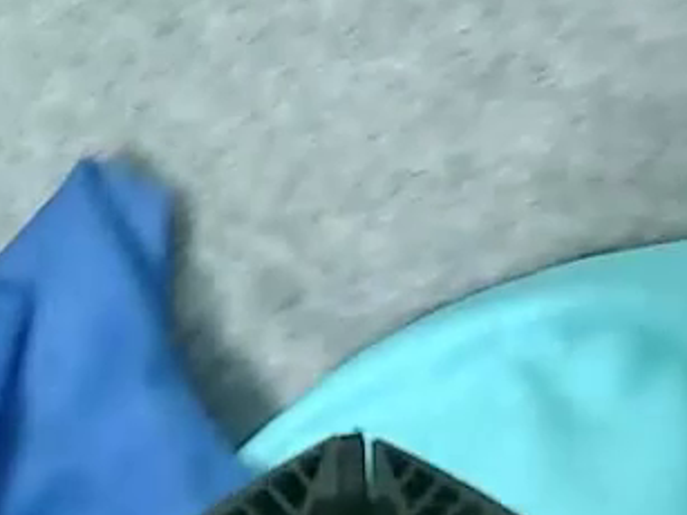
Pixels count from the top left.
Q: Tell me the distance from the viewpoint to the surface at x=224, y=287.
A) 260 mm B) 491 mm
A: A
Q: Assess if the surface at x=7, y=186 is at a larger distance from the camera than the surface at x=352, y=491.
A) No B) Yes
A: B
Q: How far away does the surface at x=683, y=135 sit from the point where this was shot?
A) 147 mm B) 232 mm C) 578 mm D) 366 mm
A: B
